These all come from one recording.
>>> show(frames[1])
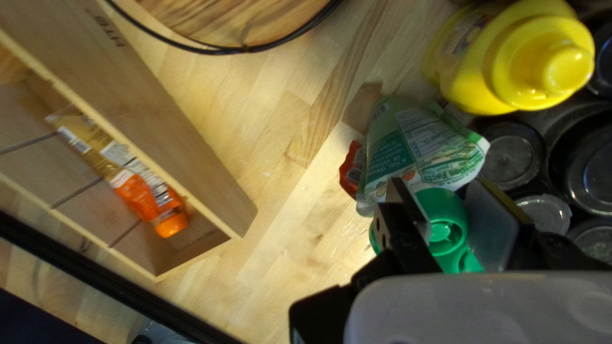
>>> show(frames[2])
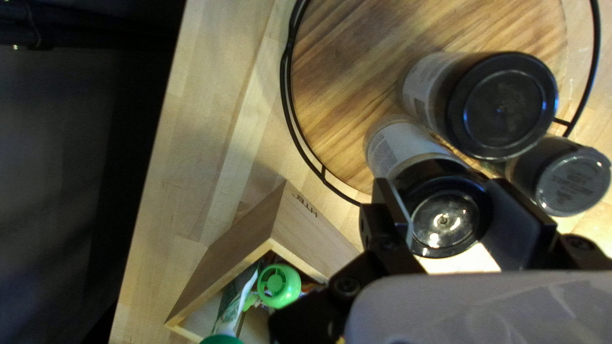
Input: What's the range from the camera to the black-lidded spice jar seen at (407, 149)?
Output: 7.3 inches
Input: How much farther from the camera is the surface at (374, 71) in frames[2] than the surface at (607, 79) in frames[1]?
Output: 4.5 inches
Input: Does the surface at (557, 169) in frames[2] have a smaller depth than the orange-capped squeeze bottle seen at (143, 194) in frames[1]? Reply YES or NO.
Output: YES
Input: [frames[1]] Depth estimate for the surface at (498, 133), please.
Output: 7.5 inches
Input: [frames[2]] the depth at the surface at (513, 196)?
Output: 5.3 inches
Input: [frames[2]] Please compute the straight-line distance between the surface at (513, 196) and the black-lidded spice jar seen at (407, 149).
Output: 2.4 inches
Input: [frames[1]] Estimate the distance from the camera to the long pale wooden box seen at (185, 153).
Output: 12.2 inches
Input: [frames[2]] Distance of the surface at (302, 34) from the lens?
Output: 10.9 inches
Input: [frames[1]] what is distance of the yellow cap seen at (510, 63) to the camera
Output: 5.9 inches
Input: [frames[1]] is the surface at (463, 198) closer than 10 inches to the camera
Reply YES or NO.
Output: YES
